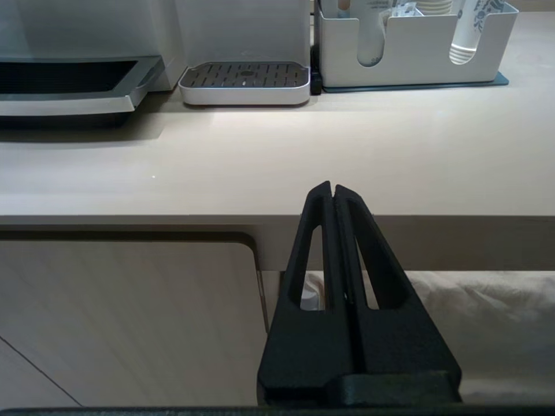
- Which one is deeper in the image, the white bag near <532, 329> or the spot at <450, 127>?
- The white bag near <532, 329>, by depth.
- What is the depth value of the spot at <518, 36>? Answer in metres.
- I'd estimate 0.727 m.
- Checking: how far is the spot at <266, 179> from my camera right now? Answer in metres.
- 0.426 m, roughly.
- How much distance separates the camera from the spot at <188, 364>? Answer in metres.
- I'd estimate 0.620 m.
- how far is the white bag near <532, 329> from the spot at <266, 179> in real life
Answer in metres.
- Roughly 0.606 m in a straight line.
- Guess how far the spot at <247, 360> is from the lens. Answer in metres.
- The camera is 0.600 m from the spot at <247, 360>.
